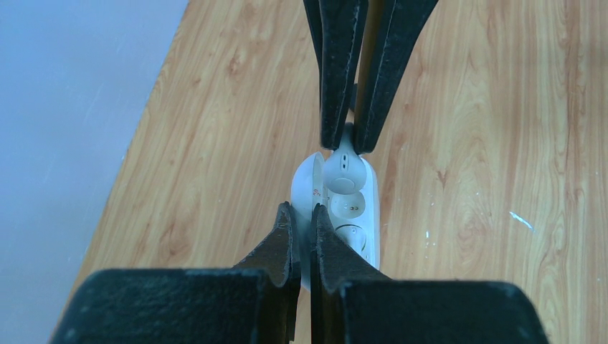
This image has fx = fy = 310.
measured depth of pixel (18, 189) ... 38.7 cm.
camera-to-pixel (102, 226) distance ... 49.1 cm.
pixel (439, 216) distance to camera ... 37.9 cm.
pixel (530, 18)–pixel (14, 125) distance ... 69.0 cm.
